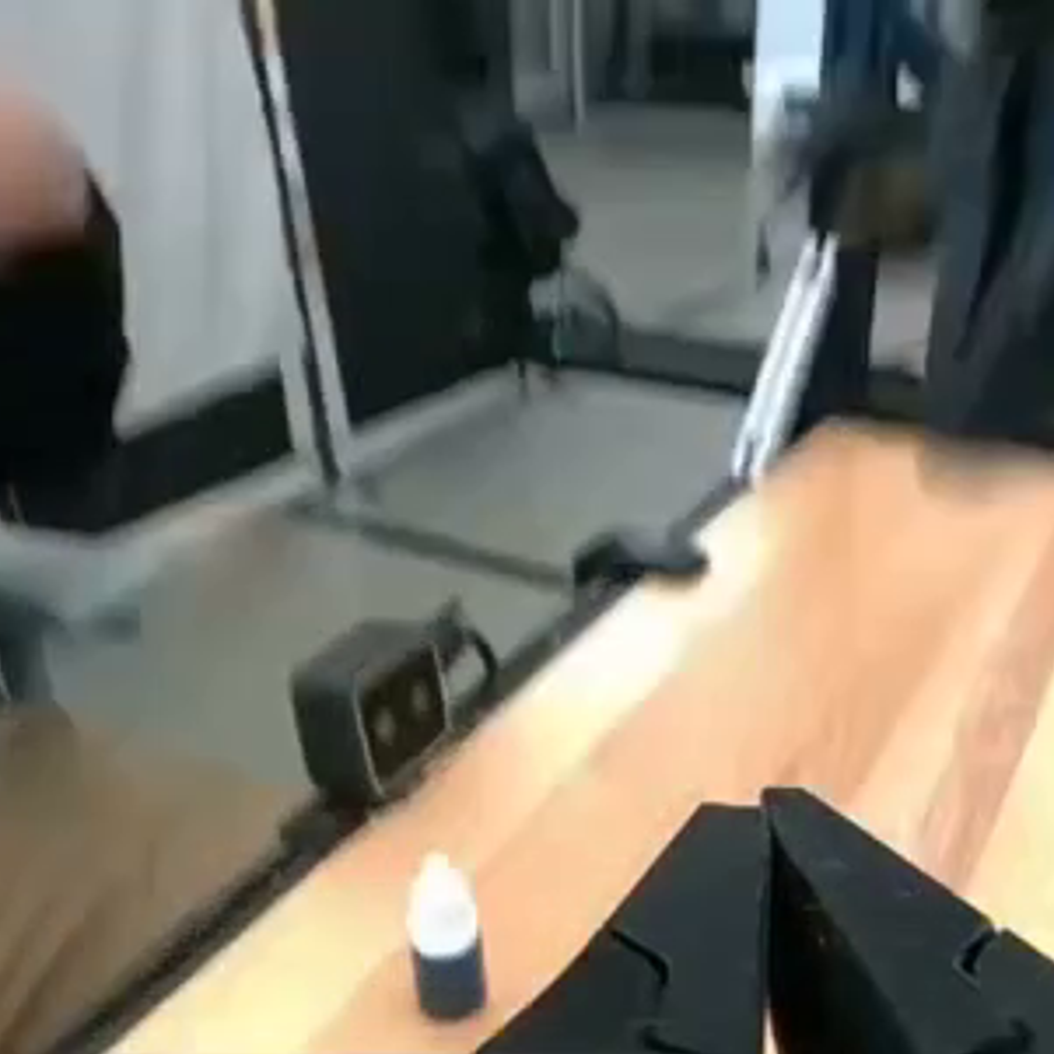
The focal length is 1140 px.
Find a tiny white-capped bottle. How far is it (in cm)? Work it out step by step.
Location: (446, 915)
Opposite edges: (434, 855), (454, 1015)
Apparent span = √((454 - 434)² + (1015 - 855)²) = 161 px
Actual span ≈ 4.4 cm
Depth = focal length × actual span / apparent span = 1140 × 4.4 / 161 = 31.2 cm
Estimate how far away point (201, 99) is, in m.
2.216
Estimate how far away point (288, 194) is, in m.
2.464
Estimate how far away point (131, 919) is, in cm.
62.3
